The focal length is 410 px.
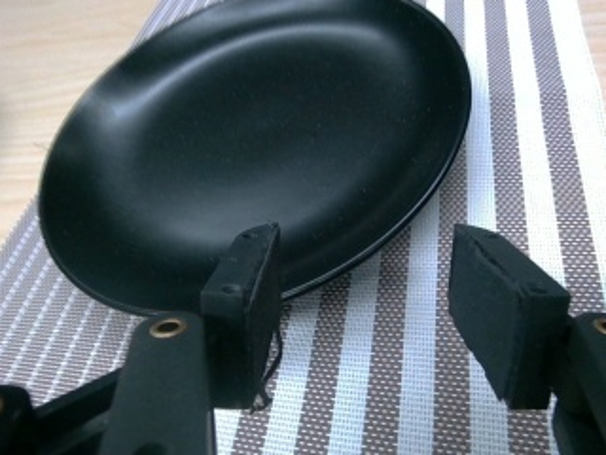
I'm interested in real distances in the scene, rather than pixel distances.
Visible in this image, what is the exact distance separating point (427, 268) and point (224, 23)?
0.666 ft

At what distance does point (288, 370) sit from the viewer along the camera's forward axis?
155 mm

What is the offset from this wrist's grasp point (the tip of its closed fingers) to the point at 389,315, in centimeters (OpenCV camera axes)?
(1.6, 2.7, 4.3)

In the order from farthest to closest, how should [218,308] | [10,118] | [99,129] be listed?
[10,118], [99,129], [218,308]

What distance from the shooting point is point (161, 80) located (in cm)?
26.0

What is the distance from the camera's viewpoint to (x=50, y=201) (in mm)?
202

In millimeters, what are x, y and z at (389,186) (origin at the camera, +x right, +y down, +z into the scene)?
(37, -18, 175)

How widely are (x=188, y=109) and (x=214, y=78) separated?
26 millimetres

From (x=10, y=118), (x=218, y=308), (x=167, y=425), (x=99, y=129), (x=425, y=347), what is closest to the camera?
(x=167, y=425)

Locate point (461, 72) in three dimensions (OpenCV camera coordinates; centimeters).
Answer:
(6.8, -6.6, 17.1)

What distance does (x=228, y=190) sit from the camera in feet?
0.687

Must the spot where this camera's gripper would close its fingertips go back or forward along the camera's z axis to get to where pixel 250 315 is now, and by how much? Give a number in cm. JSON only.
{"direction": "back", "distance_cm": 3.9}

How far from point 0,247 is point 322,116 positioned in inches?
7.54

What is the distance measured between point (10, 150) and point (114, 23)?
0.139 meters

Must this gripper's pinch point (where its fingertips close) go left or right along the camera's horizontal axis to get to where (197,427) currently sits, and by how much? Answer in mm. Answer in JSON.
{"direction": "left", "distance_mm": 29}

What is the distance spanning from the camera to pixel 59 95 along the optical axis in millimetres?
310

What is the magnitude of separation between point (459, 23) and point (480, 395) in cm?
20.5

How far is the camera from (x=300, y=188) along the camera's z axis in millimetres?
197

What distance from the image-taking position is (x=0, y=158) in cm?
28.7

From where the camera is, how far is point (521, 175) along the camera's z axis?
0.171 metres

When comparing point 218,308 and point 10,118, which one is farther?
point 10,118

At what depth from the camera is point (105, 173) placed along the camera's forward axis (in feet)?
0.745

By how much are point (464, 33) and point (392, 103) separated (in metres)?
0.073

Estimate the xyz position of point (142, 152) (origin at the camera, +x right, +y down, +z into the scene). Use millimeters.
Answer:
(-89, -42, 236)

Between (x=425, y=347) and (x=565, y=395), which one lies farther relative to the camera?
(x=425, y=347)

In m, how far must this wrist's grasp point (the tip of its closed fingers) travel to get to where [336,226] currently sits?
0.065
